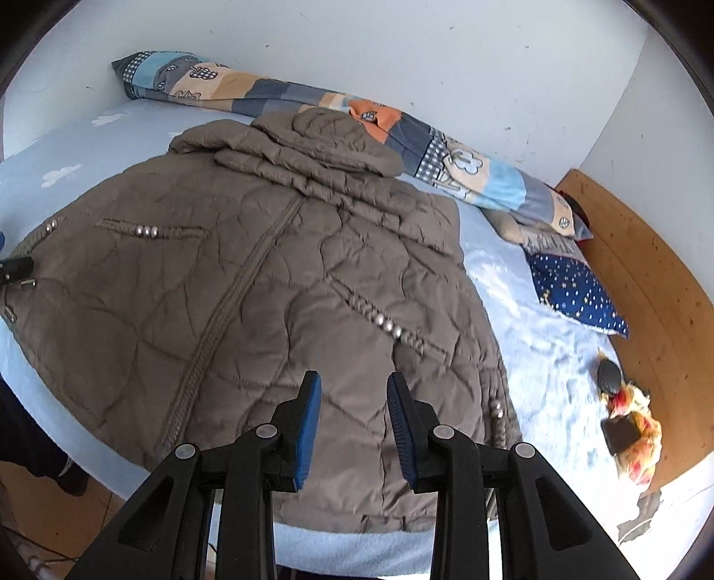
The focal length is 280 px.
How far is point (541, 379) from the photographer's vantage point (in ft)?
1.06

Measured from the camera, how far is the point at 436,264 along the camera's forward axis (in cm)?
33.3

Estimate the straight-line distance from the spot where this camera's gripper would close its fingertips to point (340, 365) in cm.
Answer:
6.0

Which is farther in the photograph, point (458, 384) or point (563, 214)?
point (563, 214)

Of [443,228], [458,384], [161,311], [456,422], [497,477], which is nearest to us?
[497,477]

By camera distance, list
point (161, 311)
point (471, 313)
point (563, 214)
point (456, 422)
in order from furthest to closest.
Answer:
point (563, 214)
point (471, 313)
point (456, 422)
point (161, 311)

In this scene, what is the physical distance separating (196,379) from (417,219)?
334mm

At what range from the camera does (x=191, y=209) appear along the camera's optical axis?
0.777 ft

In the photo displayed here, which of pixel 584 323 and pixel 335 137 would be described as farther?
pixel 584 323

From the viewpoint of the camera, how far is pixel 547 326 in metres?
0.46

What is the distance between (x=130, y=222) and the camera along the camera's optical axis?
195mm

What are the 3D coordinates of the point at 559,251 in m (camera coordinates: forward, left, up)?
(0.647, -0.633, 0.169)

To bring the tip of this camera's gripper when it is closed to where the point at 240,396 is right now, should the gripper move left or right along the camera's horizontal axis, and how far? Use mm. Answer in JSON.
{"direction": "left", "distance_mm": 71}

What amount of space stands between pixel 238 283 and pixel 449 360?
190 millimetres

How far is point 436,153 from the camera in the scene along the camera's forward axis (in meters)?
0.65

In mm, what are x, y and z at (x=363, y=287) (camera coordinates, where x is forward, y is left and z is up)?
(251, -10, 17)

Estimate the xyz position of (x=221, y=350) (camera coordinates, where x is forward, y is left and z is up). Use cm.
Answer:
(16.8, 8.8, -3.0)

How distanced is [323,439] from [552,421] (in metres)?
0.33

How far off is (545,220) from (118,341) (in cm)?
93.4

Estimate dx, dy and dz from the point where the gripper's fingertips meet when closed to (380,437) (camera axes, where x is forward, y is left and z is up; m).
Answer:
(0.041, -0.018, -0.052)

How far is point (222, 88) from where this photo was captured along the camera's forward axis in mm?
557

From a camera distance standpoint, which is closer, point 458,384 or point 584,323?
point 458,384

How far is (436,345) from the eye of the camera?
237 mm

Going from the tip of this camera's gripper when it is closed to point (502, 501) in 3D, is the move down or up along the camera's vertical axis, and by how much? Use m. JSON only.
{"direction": "down", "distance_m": 0.020}

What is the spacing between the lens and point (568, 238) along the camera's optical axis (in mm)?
699

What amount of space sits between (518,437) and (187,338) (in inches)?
10.94

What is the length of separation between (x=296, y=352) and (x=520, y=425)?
27.1 centimetres
